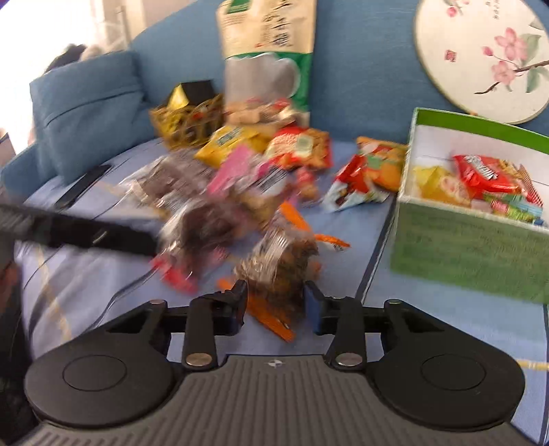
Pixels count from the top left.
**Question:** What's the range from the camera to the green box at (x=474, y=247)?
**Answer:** 0.125m.

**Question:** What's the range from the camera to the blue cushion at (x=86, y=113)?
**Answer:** 0.422m.

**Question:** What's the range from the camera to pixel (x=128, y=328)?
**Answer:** 0.069m.

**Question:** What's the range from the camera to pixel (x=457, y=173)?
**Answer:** 0.223m.

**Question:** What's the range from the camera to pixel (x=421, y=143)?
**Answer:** 0.284m.

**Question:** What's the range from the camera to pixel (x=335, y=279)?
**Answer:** 0.182m.

